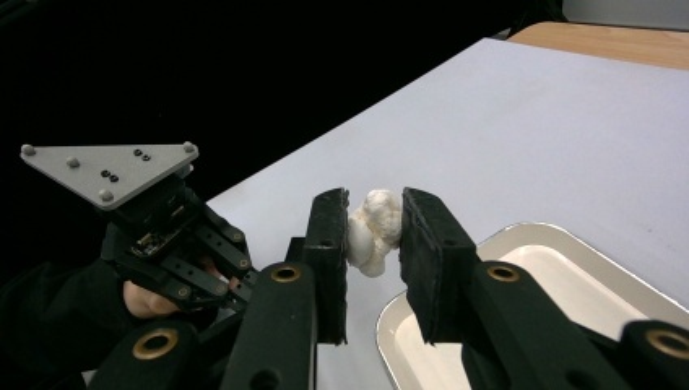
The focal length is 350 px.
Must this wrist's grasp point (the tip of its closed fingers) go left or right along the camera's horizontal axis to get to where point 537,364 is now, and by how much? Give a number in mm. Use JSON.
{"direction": "right", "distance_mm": 18}

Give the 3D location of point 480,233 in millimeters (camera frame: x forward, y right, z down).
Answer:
(295, 115, 31)

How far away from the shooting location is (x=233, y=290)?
256 millimetres

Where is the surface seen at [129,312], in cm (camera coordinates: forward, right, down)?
(30.5, -18.6, 10.2)

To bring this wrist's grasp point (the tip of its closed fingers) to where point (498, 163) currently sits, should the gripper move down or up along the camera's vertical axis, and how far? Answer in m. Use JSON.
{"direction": "up", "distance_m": 0.041}

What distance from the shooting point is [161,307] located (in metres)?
0.285

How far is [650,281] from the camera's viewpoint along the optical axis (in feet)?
0.707

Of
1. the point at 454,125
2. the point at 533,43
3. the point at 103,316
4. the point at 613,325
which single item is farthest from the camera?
the point at 533,43

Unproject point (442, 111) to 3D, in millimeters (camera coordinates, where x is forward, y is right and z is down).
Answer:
(459, 130, -110)

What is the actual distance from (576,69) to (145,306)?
0.512 m

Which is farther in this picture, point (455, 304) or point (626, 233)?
point (626, 233)

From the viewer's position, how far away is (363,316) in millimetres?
283

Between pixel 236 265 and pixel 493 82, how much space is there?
395 mm

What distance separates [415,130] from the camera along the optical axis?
451 mm

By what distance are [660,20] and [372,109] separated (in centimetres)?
68.0

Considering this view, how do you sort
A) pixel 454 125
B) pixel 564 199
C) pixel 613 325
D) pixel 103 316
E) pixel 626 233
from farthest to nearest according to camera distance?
pixel 454 125 → pixel 103 316 → pixel 564 199 → pixel 626 233 → pixel 613 325

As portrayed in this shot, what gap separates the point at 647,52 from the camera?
40.8cm

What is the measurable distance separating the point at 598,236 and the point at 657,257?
0.033 m

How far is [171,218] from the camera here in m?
0.269

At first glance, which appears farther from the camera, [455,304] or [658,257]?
[658,257]

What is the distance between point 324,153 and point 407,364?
12.88 inches

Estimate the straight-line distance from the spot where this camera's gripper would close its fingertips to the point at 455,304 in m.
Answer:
0.043

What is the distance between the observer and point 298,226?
40.2 cm

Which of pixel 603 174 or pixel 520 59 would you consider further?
pixel 520 59

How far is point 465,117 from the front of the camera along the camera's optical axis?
0.427 metres

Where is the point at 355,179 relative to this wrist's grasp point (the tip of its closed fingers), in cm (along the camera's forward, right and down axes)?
(31.5, 0.6, -2.8)

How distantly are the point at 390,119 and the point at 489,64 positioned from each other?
6.37 inches
